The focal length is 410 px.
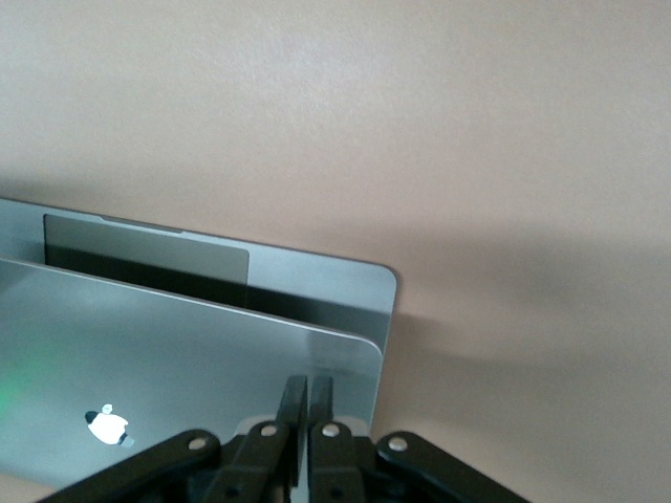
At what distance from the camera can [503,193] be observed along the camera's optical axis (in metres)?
0.207

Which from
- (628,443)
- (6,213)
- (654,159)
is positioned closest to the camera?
(654,159)

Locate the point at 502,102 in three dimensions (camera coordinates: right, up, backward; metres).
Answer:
(0.081, 0.074, -0.198)

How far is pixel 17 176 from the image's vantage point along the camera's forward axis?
0.254m

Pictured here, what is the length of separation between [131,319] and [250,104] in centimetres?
12.6

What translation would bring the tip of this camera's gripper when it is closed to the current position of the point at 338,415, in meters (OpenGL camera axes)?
(0.011, -0.016, -0.025)

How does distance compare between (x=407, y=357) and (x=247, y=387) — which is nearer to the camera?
(x=247, y=387)

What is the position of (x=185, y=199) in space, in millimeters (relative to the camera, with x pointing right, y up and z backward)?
(-90, 31, -237)

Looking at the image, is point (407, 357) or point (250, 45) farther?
point (407, 357)

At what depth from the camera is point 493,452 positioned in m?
0.239

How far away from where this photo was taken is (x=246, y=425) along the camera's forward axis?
182 mm

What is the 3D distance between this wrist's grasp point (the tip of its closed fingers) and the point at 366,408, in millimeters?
36

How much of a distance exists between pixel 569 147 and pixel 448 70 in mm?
70

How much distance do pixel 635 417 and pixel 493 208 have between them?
141mm

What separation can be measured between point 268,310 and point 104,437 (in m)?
0.109

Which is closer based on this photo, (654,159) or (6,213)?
(654,159)

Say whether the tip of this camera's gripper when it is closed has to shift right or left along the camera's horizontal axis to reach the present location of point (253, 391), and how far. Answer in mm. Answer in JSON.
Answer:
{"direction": "left", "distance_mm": 29}

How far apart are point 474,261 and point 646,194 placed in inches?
3.41

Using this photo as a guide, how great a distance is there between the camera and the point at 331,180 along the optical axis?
8.67 inches

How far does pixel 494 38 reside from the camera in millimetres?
192

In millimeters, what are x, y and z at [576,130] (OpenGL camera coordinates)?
(115, 59, -195)

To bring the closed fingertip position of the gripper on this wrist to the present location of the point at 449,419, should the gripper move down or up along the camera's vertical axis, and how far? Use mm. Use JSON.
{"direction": "down", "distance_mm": 39}

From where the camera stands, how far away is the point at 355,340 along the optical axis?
0.180m

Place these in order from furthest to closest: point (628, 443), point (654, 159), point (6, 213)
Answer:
point (6, 213), point (628, 443), point (654, 159)

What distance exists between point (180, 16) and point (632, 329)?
0.291 meters

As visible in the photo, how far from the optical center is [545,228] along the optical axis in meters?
0.207

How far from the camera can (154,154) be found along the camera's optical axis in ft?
0.769
